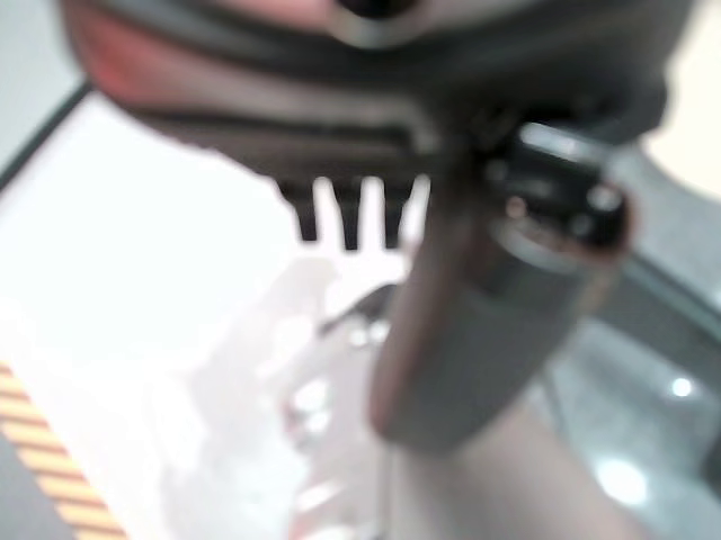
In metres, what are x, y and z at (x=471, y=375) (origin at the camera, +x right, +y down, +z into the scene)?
(0.021, 0.020, 0.074)

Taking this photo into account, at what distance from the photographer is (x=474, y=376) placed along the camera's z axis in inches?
2.92

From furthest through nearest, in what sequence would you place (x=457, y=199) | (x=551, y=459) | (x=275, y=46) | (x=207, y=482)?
(x=207, y=482), (x=551, y=459), (x=457, y=199), (x=275, y=46)

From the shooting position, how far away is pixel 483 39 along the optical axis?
38 millimetres

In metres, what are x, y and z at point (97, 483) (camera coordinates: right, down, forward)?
(-0.220, 0.158, 0.267)

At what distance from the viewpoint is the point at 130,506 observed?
0.26 meters

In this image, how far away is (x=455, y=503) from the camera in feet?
0.29

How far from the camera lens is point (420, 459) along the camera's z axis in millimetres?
101

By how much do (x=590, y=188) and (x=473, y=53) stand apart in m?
0.03

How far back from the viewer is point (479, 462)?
0.315 ft

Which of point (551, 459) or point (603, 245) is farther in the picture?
point (551, 459)

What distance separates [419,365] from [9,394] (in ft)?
1.22

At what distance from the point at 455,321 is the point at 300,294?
0.21 metres

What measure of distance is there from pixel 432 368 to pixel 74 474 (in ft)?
1.13

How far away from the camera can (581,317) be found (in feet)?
0.20

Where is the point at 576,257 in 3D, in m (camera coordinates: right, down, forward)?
(0.030, -0.004, 0.051)

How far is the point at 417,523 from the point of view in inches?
3.58

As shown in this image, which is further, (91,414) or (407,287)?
(91,414)

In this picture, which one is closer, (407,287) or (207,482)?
(407,287)

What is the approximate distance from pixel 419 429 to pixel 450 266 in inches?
2.11

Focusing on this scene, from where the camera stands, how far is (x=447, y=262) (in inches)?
2.48

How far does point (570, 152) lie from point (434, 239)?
2.6cm

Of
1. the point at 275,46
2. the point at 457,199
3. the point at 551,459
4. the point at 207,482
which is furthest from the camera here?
the point at 207,482
